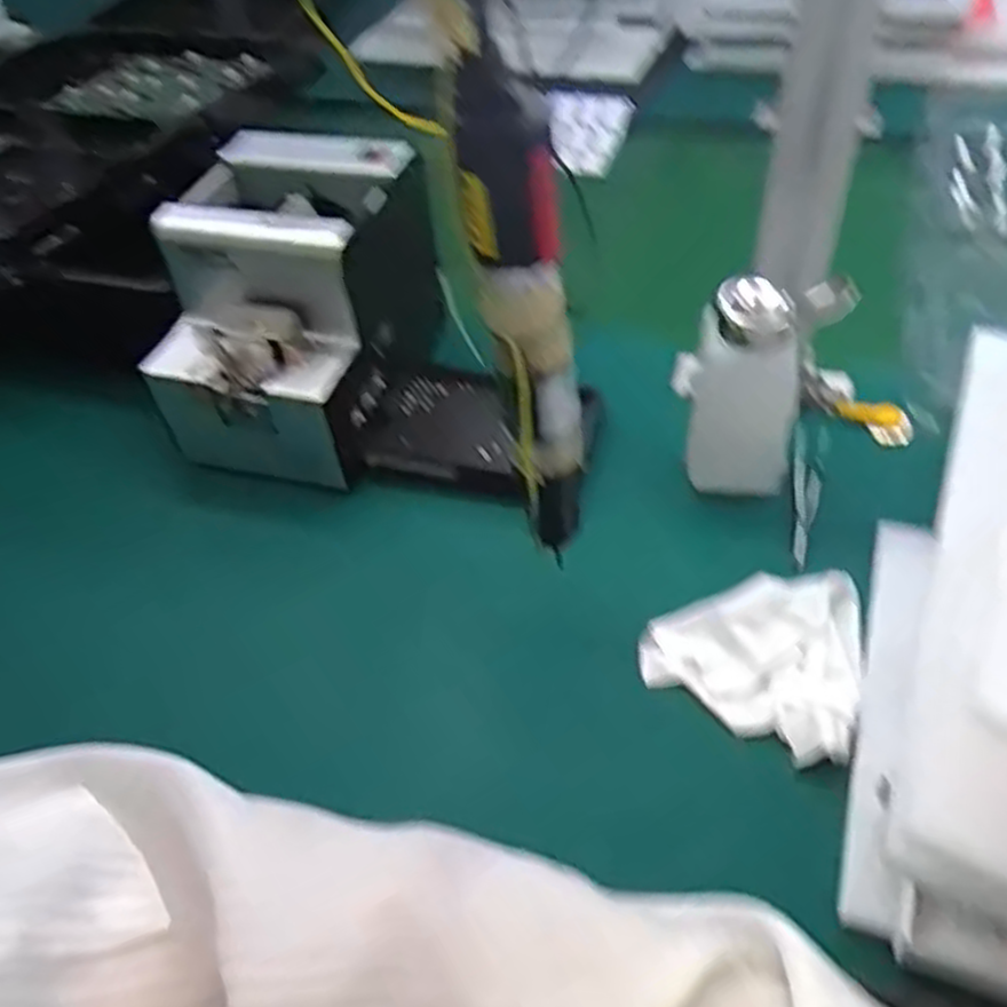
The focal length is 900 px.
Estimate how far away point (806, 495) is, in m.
0.526
